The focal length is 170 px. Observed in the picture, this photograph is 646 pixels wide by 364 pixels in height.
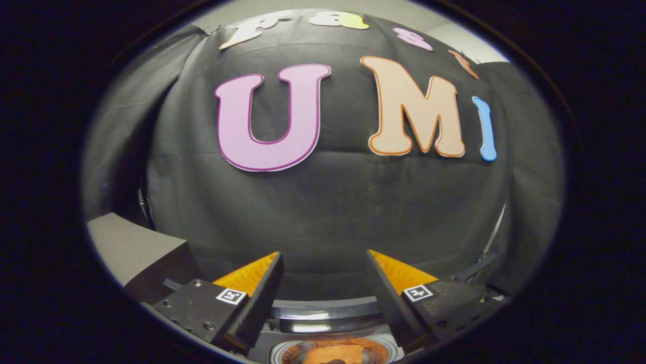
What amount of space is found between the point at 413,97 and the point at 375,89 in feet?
0.246

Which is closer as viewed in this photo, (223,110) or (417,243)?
(223,110)

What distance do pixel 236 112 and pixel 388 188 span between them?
0.330 metres

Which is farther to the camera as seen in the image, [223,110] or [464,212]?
[464,212]

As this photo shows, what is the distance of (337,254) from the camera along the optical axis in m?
0.306

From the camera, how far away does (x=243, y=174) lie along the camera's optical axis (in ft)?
0.900

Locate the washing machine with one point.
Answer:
(328, 316)

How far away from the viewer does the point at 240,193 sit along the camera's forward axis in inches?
11.00

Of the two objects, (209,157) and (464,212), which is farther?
(464,212)

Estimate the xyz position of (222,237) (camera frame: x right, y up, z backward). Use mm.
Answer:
(-225, -121, -290)

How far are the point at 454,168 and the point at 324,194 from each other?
0.951ft

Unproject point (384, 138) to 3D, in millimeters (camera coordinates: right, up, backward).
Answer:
(98, 98, -260)

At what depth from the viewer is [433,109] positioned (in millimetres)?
244

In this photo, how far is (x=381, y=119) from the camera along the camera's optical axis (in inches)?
9.86

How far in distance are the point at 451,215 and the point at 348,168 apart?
279 mm

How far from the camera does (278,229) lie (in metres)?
0.293

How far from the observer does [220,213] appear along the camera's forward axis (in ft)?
0.932

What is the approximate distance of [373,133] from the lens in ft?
0.854
